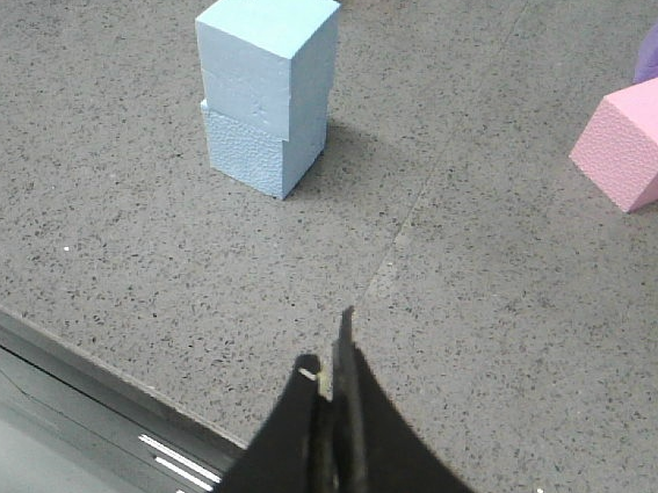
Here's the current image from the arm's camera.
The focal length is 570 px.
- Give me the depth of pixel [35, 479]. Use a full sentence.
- The depth of pixel [35, 479] is 1.011 m.
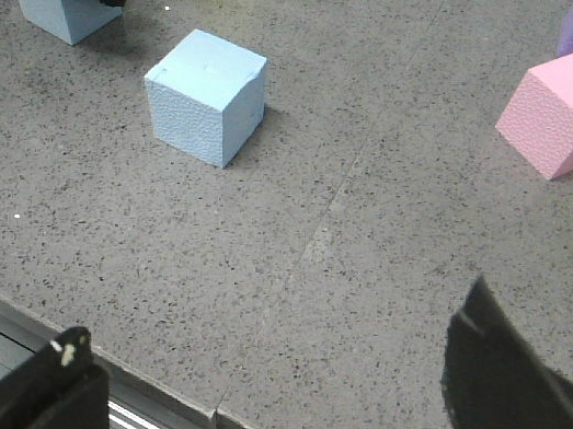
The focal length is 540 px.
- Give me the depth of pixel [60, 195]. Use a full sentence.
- The depth of pixel [60, 195] is 0.362 m.
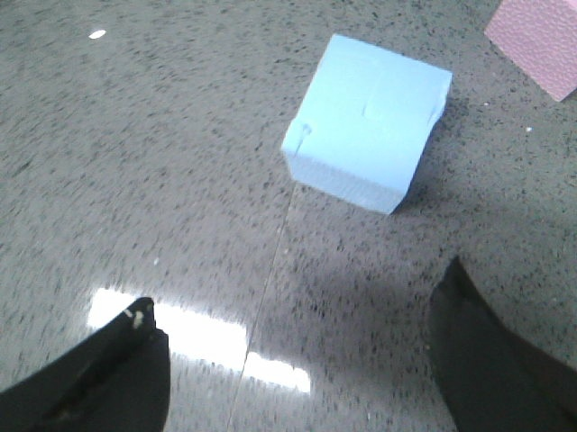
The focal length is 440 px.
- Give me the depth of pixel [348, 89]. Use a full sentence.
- The depth of pixel [348, 89] is 0.205 m.
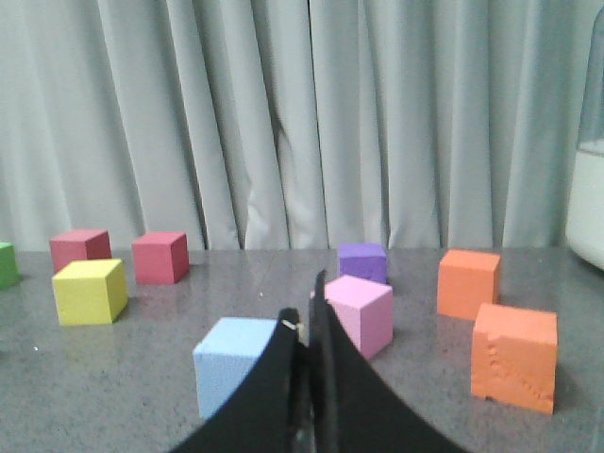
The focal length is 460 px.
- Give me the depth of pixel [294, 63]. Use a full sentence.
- The depth of pixel [294, 63] is 0.745 m.
